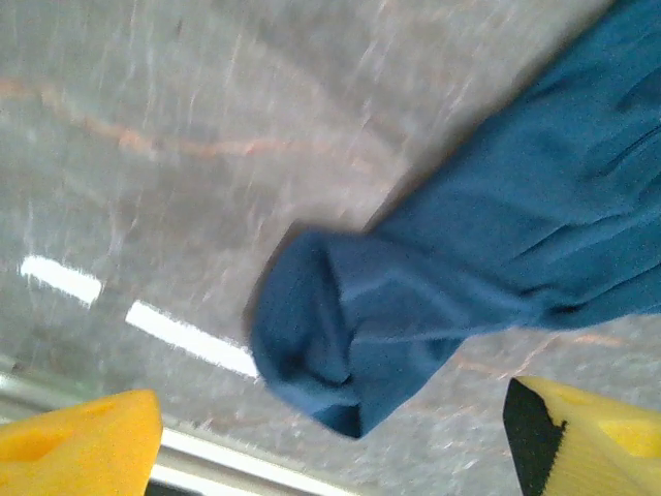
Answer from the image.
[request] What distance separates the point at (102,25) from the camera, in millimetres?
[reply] Roughly 176 mm.
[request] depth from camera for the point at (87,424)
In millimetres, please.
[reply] Close to 73 mm.
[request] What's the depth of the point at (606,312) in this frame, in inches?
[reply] 11.9 in from the camera.
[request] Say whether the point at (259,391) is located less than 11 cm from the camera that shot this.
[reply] no
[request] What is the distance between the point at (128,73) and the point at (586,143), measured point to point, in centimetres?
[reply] I'd say 26.3 cm.
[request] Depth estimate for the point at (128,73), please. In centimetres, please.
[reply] About 18.3 cm from the camera.
